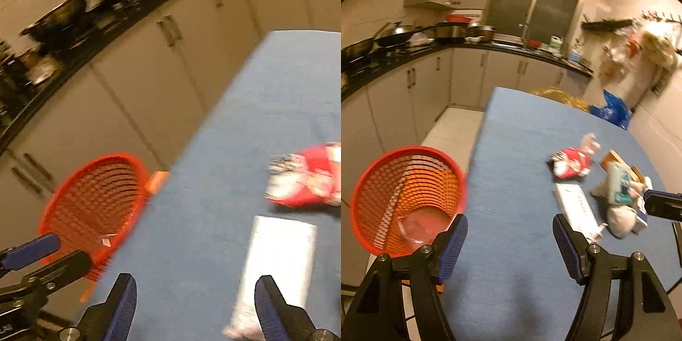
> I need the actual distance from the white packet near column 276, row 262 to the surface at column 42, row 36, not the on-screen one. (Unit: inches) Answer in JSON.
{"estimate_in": 46.7}
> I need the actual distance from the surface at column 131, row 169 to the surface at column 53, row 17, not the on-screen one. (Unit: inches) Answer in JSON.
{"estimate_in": 34.8}
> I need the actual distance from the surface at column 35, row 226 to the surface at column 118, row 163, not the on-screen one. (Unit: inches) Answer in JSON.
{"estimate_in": 22.5}
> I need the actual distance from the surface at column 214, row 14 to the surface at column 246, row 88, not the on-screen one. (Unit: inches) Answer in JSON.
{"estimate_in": 43.3}
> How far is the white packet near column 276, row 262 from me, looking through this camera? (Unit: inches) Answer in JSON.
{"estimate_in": 8.7}
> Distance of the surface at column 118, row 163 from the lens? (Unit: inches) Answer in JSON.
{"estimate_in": 17.8}
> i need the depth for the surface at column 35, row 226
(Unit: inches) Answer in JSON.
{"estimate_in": 33.4}
